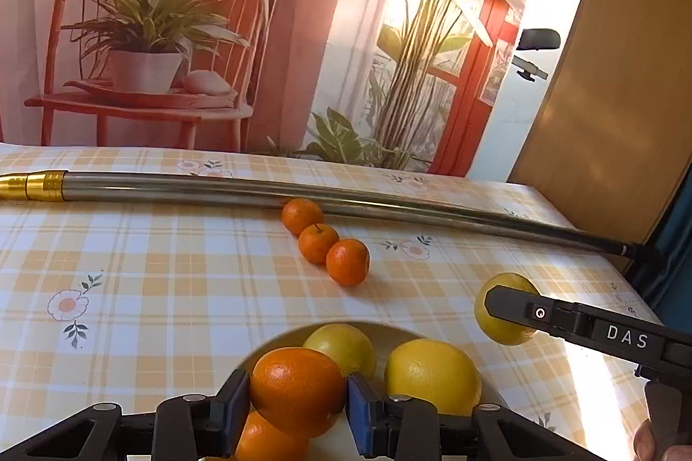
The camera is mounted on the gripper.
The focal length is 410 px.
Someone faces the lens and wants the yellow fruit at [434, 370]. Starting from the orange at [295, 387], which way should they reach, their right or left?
Left.
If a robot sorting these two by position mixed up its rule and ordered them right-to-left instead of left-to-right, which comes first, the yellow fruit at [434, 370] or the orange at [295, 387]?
The yellow fruit.
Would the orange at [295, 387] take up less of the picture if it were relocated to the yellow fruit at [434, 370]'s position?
Yes.
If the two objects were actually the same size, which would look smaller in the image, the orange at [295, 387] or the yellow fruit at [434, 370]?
The yellow fruit.
